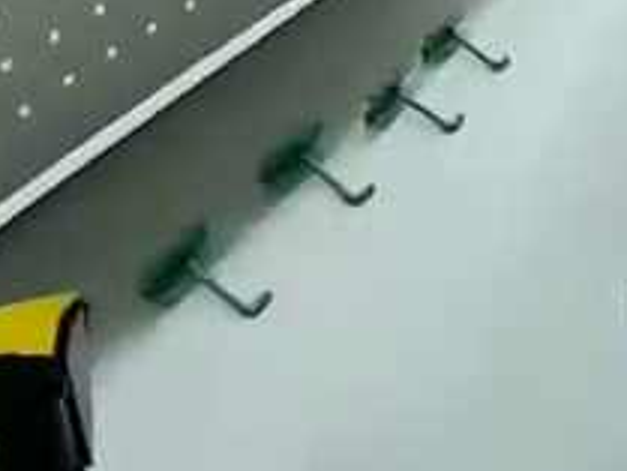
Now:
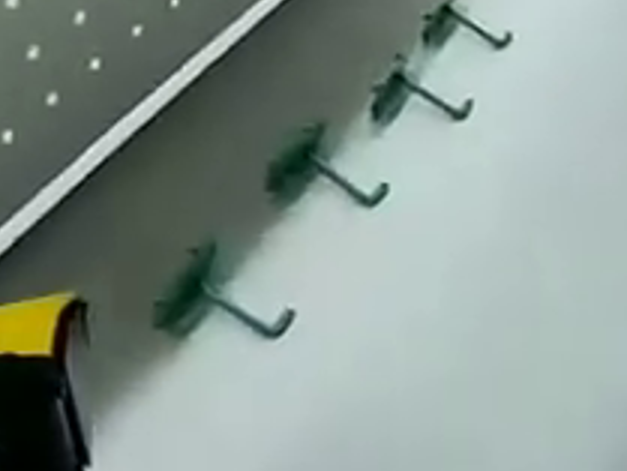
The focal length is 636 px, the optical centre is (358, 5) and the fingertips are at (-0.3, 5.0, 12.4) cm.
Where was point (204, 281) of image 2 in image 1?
[191, 259]
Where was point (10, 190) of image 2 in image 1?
[23, 160]
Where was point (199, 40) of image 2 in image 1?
[213, 41]
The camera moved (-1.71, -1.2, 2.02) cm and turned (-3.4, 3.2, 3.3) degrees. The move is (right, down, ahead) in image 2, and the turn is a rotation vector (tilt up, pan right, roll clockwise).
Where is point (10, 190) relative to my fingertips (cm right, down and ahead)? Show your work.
In image 1: (23, 160)
Lens distortion: significant, but it mostly cancels in the depth
With the camera's turn undone = (23, 160) rotated by (3.4, -3.2, -3.3) degrees = (-10, 145)
Shift in y = 145 - 190 = -45 px
Pixels from centre = 145 - 5 = 140 px
Depth = (focal length × move down - pixels from centre × move ahead) / shift = (636 × (-1.2) - 140 × 2.02) / (-45) = (-763.2 - 282.8) / (-45) = -1046 / (-45) = 23.2 cm
Right of the camera ≈ -14.7 cm
Down from the camera ≈ 7.9 cm
Offset = (right, down, depth) - fingertips = (-14.7, 7.9, 23.2) - (-0.3, 5.0, 12.4) = (-14.4, 2.9, 10.8) cm
Between the fingers? no
